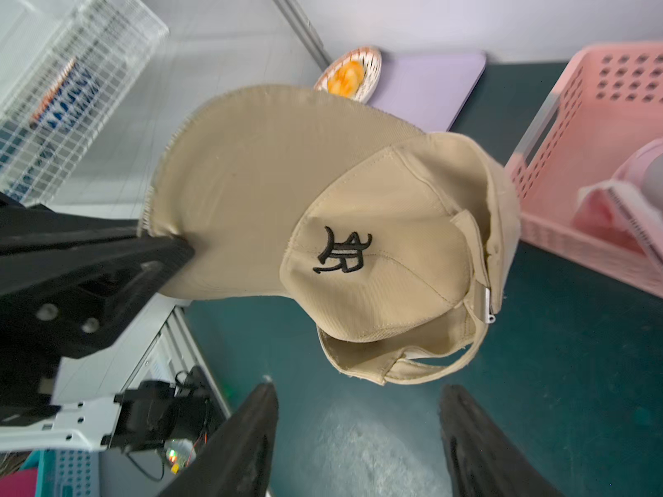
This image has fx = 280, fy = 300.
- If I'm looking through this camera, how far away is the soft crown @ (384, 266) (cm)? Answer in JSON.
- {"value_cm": 21}
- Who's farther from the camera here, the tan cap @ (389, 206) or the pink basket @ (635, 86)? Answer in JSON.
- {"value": "pink basket"}
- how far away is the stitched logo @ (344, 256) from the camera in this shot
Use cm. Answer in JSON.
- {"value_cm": 20}
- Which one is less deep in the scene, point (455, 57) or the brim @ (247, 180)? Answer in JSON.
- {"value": "brim @ (247, 180)"}
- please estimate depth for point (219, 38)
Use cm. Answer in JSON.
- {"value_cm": 59}
